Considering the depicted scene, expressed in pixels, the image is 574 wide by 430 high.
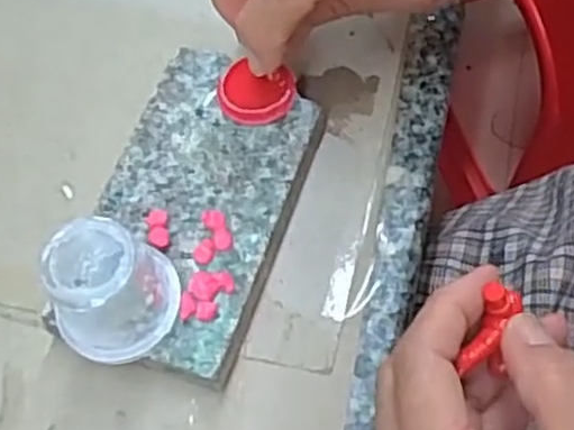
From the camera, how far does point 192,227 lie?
273mm

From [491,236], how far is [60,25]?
0.720 feet

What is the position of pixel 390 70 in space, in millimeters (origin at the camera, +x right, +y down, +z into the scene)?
(41, -57, 313)

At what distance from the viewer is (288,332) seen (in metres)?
0.275

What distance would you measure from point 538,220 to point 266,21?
211 millimetres

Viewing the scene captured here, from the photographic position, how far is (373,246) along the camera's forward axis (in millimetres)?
286

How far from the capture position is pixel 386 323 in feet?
0.903

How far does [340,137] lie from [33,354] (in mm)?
131

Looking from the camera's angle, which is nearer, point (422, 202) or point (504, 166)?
point (422, 202)

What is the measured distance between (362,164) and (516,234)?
0.399 feet

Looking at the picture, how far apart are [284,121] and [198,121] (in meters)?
0.031

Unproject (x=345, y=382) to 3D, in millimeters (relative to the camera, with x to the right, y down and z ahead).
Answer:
(20, 55, 267)

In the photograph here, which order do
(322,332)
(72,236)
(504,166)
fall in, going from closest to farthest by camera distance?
(72,236) → (322,332) → (504,166)

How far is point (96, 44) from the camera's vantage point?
1.072 feet

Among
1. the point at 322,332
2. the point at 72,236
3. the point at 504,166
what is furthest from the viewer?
the point at 504,166

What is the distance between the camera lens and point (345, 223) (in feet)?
0.954

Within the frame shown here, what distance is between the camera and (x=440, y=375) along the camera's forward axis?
224mm

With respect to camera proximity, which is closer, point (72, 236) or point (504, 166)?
point (72, 236)

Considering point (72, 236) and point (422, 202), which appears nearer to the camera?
point (72, 236)

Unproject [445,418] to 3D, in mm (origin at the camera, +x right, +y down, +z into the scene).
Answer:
(42, 54, 215)

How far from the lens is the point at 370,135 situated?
11.91 inches

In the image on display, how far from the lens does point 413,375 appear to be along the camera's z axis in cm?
22.5
